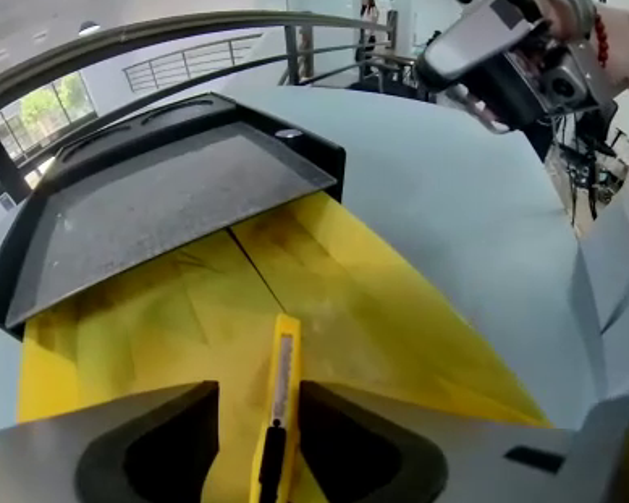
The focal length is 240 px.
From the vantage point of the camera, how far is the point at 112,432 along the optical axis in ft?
0.126

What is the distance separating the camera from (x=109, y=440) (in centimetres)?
3.5

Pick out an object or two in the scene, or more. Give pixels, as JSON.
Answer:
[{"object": "small yellow utility knife", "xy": [274, 411]}, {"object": "yellow tray", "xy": [392, 298]}]

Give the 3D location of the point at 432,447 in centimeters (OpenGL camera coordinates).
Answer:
(3.3, -4.8, -5.1)

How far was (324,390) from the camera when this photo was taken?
8.5 cm

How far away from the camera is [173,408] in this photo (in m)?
0.059

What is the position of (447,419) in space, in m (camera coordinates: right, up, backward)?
(0.043, -0.050, -0.063)

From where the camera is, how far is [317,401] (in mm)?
79

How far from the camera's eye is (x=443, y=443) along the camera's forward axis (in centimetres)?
5.1

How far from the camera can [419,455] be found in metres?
0.048

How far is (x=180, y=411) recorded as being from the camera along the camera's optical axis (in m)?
0.058
